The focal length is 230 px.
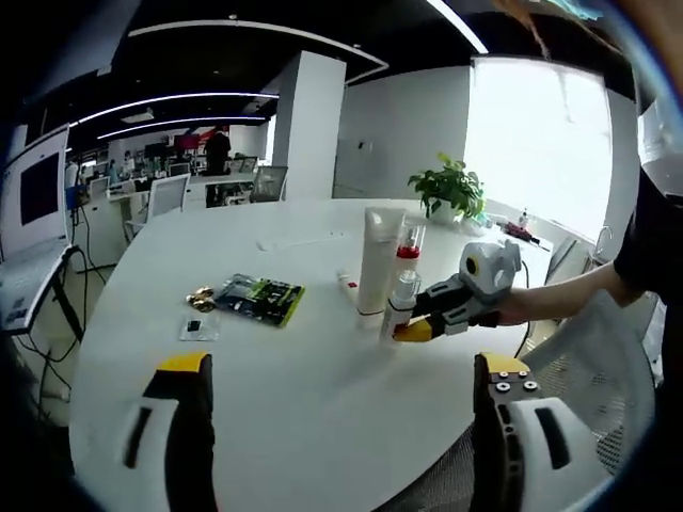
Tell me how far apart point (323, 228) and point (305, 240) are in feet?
0.44

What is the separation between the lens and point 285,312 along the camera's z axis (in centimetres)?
34.8

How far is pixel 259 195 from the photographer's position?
6.952 feet

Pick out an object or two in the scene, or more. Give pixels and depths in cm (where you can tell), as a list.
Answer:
- red-collared bottle [409,248]: 31.0 cm
- round white table [320,352]: 28.3 cm
- tall white tube [378,261]: 28.7 cm
- little clear packet [196,328]
- glossy dark-green-and-yellow sachet [257,298]: 36.8 cm
- leafy green potted plant [446,189]: 94.9 cm

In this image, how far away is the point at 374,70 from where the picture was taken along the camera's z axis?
272.7 cm

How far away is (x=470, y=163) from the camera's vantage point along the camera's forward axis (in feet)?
7.05

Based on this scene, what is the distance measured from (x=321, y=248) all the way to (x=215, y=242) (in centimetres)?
31.5

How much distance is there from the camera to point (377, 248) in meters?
0.28

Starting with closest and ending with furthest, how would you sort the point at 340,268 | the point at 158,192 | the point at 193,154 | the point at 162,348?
the point at 162,348
the point at 340,268
the point at 158,192
the point at 193,154

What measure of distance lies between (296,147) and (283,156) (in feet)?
0.71

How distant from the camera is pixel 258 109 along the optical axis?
15.751 ft

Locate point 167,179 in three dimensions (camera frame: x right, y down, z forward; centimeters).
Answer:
(-128.9, -55.0, 117.3)

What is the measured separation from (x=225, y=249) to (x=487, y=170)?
2559 millimetres

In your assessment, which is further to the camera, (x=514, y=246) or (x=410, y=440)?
(x=514, y=246)

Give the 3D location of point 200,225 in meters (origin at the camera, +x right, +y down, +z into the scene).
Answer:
(-0.533, -0.111, 0.695)

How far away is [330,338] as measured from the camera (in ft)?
1.02

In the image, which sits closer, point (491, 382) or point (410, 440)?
point (491, 382)

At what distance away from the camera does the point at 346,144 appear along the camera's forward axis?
3644 millimetres
